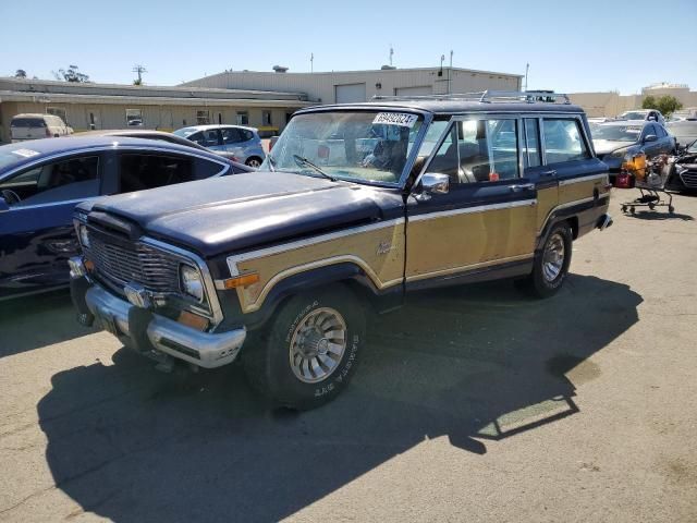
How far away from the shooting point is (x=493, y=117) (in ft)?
16.3

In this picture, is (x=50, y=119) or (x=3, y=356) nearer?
(x=3, y=356)

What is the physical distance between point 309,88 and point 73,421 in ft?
158

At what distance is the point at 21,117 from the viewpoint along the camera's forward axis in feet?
72.7

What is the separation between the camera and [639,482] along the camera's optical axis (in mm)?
3088

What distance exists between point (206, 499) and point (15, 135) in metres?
23.5

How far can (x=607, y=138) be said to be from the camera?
48.9 ft

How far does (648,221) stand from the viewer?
1038 centimetres

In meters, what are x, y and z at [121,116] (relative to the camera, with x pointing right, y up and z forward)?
(-13.70, 8.77, 33.31)

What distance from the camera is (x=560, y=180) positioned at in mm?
5668

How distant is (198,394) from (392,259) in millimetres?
1729

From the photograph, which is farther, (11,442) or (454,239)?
(454,239)

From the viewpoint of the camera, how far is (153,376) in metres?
4.29

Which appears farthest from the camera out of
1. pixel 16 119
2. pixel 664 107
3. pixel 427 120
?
pixel 664 107

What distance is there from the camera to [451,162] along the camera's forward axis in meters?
4.54

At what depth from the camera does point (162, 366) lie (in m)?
3.49

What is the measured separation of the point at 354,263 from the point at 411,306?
2154 mm

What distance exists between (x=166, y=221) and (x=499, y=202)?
285 centimetres

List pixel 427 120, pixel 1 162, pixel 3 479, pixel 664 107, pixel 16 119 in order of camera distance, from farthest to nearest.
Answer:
pixel 664 107 → pixel 16 119 → pixel 1 162 → pixel 427 120 → pixel 3 479

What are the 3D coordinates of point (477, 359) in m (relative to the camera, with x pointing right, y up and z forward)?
(1.09, -0.82, 4.66)

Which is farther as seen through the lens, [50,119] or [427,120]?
[50,119]

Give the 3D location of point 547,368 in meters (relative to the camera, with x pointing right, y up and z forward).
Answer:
(1.61, -0.87, 4.48)

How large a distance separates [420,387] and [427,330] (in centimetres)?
114
